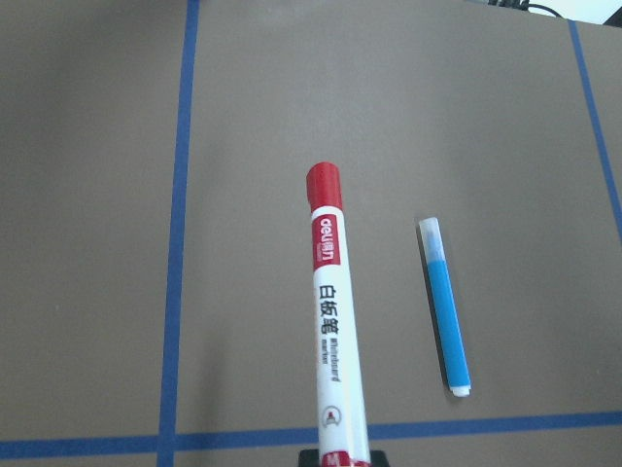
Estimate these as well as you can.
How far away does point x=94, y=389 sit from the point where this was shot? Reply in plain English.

Point x=94, y=389 sits about 270 mm away.

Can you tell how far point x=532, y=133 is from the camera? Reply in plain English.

422 mm or so.

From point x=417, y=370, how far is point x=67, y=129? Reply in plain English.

305 mm

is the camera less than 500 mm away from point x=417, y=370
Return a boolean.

True

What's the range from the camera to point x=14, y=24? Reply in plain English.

Looks like 352 mm.

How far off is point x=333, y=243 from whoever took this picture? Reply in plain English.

Depth: 182 mm.

